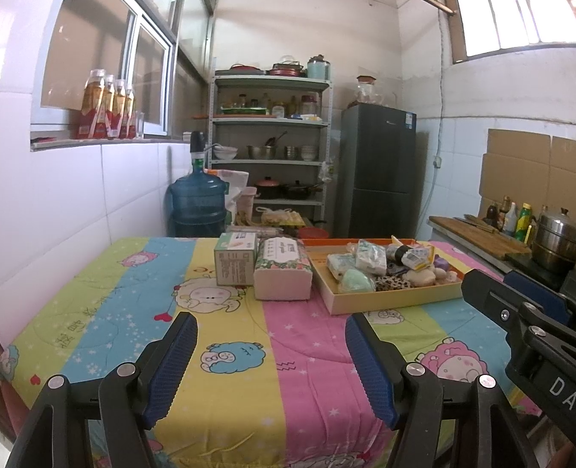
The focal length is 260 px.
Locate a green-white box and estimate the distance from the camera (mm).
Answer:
[235, 259], 414 mm

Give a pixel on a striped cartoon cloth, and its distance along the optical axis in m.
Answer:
[232,365], 0.263 m

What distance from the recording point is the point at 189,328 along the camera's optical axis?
0.10 meters

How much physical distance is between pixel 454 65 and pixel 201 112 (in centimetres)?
230.1

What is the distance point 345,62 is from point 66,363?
2898mm

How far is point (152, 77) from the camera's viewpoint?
1.02 meters

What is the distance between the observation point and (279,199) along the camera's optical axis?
7.478 feet

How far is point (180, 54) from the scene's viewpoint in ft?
4.18

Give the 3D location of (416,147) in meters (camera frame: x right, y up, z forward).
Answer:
(1.181, 0.798, 2.137)

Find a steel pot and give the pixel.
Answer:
(558, 241)

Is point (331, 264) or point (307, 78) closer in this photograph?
point (331, 264)

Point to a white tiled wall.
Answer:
(44, 220)

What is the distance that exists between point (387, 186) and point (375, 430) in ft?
7.07

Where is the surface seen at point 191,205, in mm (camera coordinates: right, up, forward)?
(-438, 134, 1140)

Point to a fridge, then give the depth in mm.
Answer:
[377, 177], 2086 mm

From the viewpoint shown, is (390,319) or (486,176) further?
(486,176)

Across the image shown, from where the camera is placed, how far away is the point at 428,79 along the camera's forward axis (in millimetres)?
1890

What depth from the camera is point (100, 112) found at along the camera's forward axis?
0.48 meters

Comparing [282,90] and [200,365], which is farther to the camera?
[282,90]

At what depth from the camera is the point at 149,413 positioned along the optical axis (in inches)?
2.31

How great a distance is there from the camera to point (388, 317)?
362 millimetres

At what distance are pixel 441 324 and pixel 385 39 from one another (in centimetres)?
303.4

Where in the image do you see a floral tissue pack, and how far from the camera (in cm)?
(283, 269), 37.7 cm
